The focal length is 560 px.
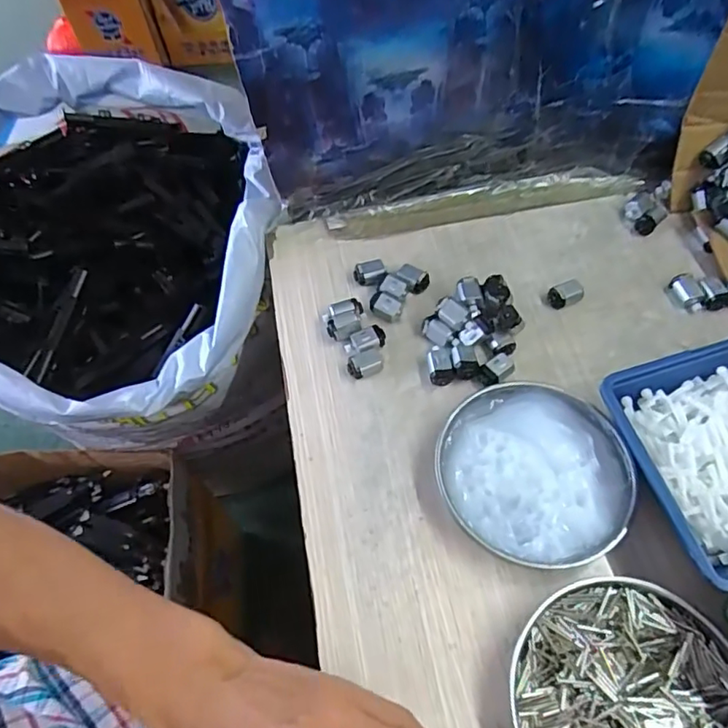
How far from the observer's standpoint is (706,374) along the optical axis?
15.28 inches

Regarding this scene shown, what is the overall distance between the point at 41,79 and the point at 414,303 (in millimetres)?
452

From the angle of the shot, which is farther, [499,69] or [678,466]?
[499,69]

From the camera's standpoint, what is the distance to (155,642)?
29.4cm

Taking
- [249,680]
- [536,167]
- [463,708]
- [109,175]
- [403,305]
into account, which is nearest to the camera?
[249,680]

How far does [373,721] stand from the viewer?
0.272 metres

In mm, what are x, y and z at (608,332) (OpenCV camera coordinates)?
(206, -26, 469)

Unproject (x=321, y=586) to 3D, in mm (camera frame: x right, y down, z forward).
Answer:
(-28, 146, 367)

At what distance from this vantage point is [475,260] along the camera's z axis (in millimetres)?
516

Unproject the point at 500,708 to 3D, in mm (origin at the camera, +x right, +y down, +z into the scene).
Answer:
(80, 203, 328)

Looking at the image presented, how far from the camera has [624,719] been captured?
0.304 m

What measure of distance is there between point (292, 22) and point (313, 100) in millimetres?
64

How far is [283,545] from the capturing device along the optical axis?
105.5cm

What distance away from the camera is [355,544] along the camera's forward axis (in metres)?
0.381

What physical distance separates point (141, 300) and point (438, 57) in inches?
14.76

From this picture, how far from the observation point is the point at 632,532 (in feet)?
1.182

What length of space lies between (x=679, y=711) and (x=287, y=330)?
370 millimetres

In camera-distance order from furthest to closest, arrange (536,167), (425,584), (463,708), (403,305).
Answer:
1. (536,167)
2. (403,305)
3. (425,584)
4. (463,708)

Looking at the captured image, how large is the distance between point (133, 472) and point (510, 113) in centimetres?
65.7

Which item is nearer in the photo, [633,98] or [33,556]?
[33,556]

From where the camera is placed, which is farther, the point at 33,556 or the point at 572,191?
the point at 572,191

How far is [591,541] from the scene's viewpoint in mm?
357

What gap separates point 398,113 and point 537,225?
171 millimetres
